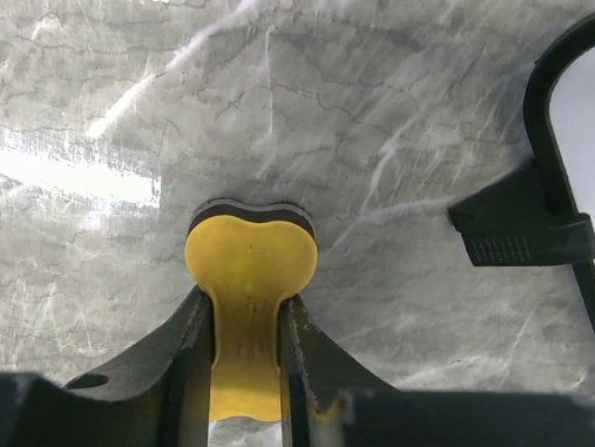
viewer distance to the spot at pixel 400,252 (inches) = 6.0
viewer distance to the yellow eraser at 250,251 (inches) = 4.9
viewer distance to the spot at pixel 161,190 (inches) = 5.3
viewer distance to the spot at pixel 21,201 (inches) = 5.1
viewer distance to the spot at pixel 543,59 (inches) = 4.3
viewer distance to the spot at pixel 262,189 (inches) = 5.4
